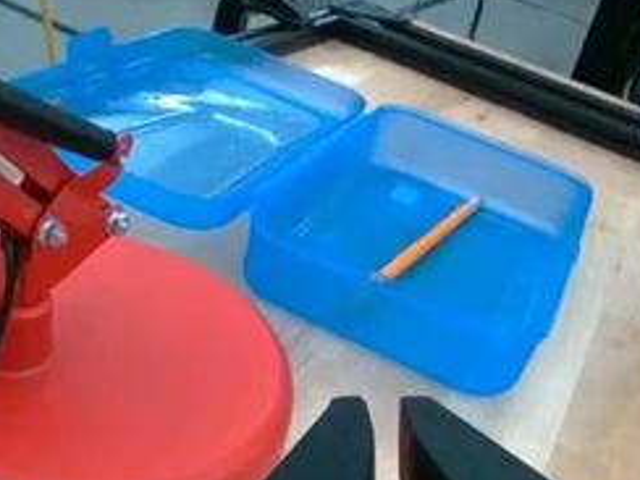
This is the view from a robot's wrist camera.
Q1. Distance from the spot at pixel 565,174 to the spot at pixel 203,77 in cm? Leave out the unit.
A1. 23.8

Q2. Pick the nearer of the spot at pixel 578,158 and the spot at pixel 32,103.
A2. spot at pixel 32,103

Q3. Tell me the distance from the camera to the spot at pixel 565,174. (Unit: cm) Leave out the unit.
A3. 49.6

